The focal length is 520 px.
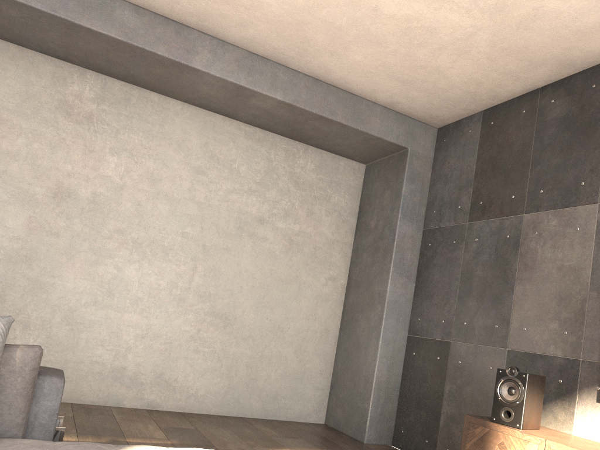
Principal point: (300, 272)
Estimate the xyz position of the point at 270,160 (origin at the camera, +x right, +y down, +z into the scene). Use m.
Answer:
(-0.28, -1.10, 5.07)

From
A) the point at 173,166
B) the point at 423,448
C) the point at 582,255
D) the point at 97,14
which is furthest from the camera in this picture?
the point at 173,166

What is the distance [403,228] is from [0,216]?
11.2 feet

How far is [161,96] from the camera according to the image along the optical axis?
4622mm

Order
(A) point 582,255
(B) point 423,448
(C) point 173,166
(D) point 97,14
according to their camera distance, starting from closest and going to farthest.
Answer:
(A) point 582,255 < (D) point 97,14 < (B) point 423,448 < (C) point 173,166

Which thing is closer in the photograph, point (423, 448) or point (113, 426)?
point (113, 426)

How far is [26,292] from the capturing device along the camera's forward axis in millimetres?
4122

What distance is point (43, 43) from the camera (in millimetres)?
4030

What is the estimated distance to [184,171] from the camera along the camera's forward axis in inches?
185

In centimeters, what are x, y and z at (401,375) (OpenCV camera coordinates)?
(94, 96, 480)

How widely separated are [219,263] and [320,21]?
224 cm

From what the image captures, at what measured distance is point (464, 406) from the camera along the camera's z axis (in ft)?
13.3

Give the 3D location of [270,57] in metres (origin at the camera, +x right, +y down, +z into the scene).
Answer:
(-0.24, -1.76, 4.25)

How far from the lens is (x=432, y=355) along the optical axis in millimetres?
4479

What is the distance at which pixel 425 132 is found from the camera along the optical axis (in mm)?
4985

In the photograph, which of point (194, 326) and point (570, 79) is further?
point (194, 326)

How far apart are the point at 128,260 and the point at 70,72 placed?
5.33 ft

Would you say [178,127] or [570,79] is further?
[178,127]

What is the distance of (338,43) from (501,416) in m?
2.84

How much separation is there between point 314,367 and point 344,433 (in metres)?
0.71

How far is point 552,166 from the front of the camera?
375 cm

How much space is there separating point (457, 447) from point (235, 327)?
2.19m

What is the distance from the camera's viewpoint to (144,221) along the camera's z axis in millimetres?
4533
